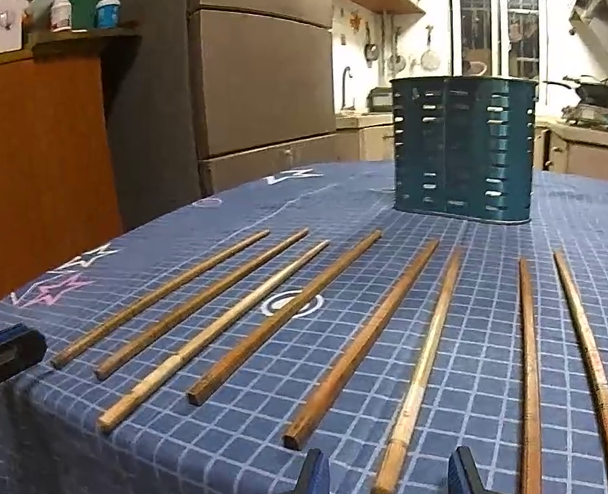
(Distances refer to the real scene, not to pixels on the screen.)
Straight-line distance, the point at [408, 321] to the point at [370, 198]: 32 centimetres.
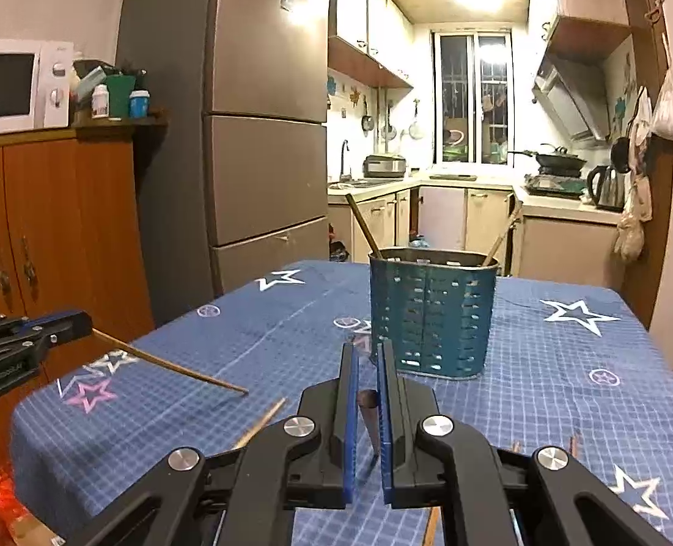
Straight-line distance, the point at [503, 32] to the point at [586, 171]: 185 centimetres.
